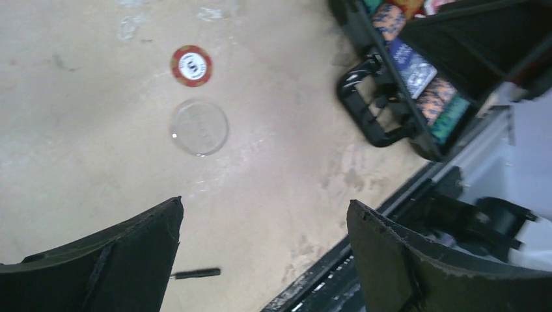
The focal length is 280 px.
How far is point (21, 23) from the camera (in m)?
0.214
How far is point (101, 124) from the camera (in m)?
0.252
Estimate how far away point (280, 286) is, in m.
0.397
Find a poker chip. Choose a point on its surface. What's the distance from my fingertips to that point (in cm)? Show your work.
Where the fingertips would meet: pixel (265, 204), depth ≈ 14.8 cm
Poker chip: pixel (190, 61), depth ≈ 27.7 cm
Ahead = object depth - fingertip depth = 27.7 - 14.8 = 12.9 cm
Right of the fingertips ≈ -8.1 cm
Down from the fingertips ≈ -12.1 cm
Straight-line distance = sqrt(ahead^2 + right^2 + down^2) = sqrt(12.9^2 + (-8.1)^2 + (-12.1)^2) = 19.5 cm
